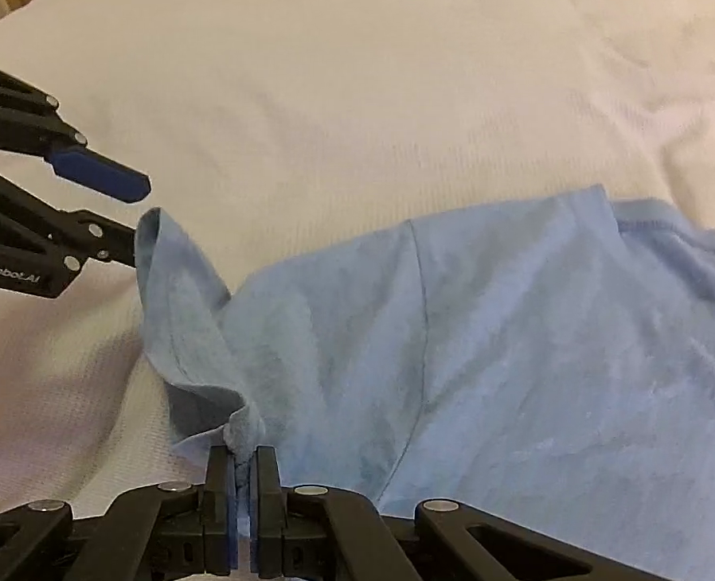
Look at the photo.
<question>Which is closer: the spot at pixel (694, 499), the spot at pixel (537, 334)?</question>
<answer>The spot at pixel (694, 499).</answer>
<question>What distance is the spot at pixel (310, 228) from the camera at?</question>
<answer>0.324 meters.</answer>
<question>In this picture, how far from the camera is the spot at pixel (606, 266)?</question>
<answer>0.289 meters.</answer>
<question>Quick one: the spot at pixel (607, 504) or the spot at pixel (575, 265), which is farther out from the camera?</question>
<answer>The spot at pixel (575, 265).</answer>
